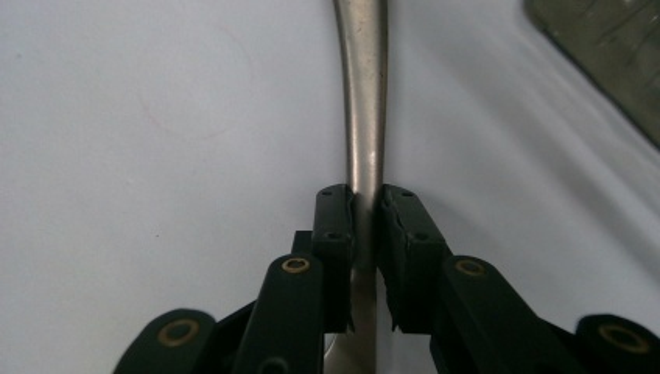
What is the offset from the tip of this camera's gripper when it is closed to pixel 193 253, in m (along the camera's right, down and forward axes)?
(-0.054, 0.015, 0.000)

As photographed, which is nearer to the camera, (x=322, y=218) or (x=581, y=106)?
(x=322, y=218)

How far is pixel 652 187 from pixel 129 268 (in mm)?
173

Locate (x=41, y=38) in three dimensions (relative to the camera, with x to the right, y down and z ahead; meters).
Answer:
(-0.097, -0.050, 0.113)

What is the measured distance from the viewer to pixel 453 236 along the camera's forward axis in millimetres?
110

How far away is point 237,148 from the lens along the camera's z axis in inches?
4.39

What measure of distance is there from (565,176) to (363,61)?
76 millimetres

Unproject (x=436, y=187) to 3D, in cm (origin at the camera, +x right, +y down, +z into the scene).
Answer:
(3.5, 0.0, 11.0)

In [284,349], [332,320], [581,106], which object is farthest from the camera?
[581,106]

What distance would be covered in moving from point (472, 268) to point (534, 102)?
0.071m

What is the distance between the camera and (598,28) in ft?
0.334

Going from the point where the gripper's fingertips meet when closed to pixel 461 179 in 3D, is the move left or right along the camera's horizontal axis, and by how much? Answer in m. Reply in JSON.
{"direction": "right", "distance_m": 0.034}

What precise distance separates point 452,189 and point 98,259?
0.120 meters

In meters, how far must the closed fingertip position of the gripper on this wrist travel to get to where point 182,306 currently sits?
0.067

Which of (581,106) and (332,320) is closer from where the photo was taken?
(332,320)

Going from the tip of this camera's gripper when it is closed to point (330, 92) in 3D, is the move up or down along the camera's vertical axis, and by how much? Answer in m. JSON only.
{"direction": "up", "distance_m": 0.037}

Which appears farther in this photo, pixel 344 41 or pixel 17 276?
pixel 17 276

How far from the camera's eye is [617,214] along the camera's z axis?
10.8cm

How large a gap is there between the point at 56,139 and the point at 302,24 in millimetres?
91

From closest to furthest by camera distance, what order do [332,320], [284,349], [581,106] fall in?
1. [284,349]
2. [332,320]
3. [581,106]

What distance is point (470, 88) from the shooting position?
10.9 cm

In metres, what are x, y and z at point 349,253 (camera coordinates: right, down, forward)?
(0.004, 0.014, 0.070)

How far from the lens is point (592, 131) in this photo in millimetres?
108

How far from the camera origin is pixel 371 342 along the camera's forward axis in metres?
0.092

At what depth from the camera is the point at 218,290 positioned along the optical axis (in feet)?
0.369

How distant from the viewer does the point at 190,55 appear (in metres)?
0.111

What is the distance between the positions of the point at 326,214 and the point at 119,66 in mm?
90
